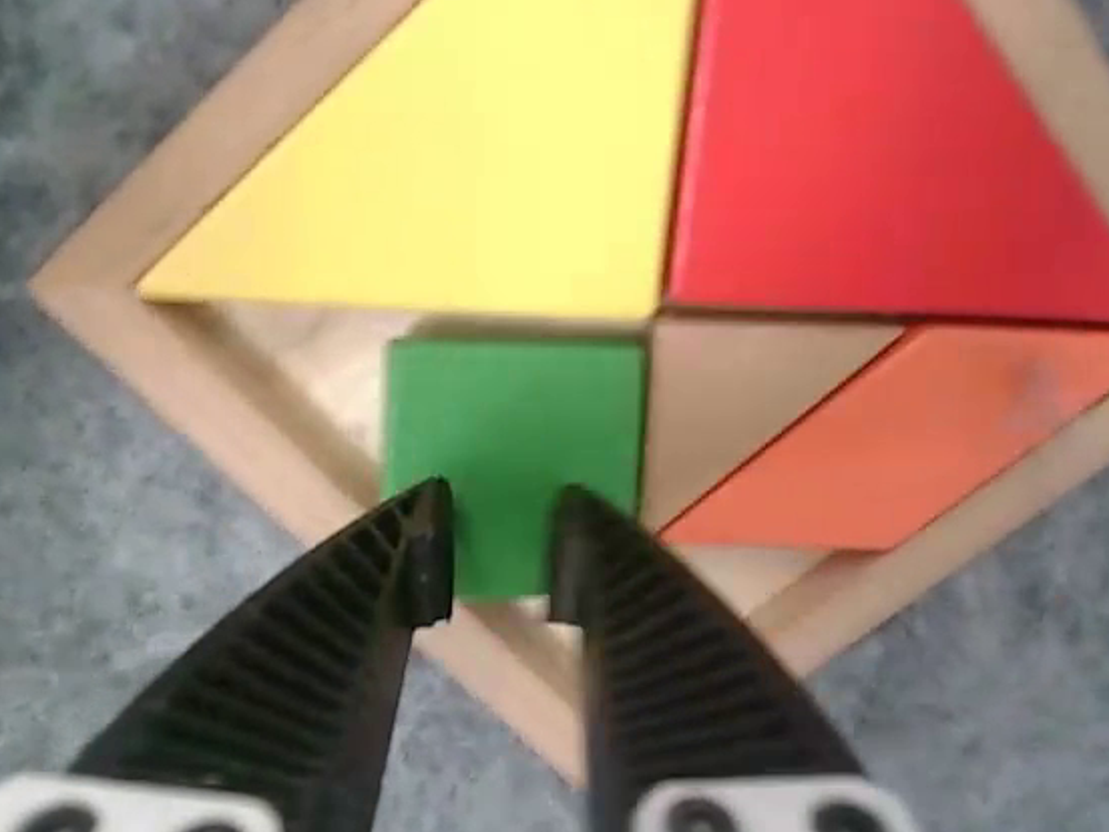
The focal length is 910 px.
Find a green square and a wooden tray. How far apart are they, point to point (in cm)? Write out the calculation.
Green square: at (515, 431), depth ≈ 13.1 cm
Wooden tray: at (205, 404), depth ≈ 13.1 cm
Difference across the image ≈ 4.5 cm
Depth difference = 13.1 - 13.1 = 0.0 cm
Straight-line distance = √(difference across the image² + depth difference²) = √(4.5² + 0.0²) = 4.5 cm
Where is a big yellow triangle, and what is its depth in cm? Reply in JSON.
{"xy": [489, 109], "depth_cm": 11.7}
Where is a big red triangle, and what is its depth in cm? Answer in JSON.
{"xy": [848, 109], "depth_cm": 11.7}
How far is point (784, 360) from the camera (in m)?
0.129
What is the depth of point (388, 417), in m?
0.132
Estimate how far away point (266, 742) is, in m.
0.082
